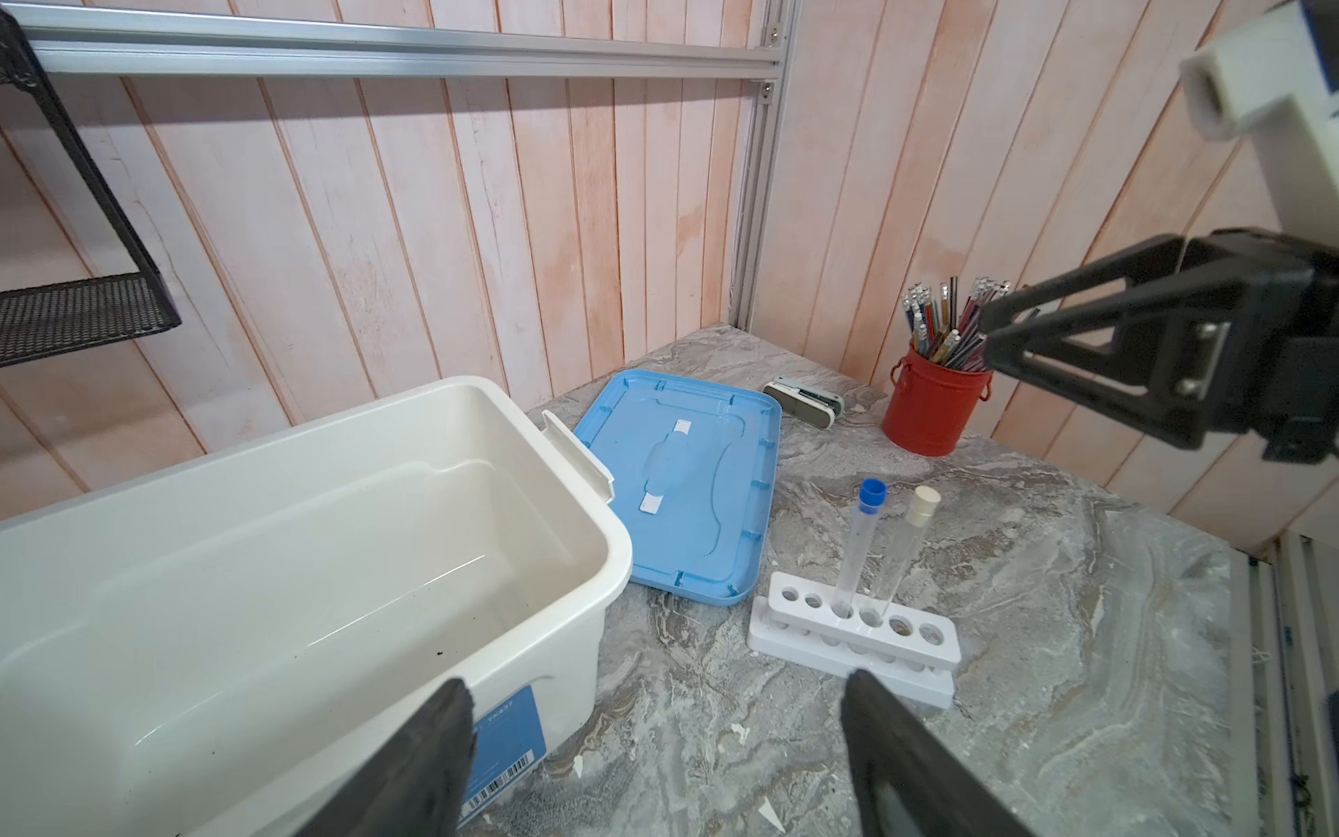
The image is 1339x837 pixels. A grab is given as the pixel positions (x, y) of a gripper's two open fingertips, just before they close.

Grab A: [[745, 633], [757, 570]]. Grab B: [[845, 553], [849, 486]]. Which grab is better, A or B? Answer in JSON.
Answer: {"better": "B", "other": "slips"}

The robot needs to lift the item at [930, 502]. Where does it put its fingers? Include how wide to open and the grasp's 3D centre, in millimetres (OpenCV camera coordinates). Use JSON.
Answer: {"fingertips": [[825, 522], [951, 535]], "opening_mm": 84, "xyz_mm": [157, 62, 317]}

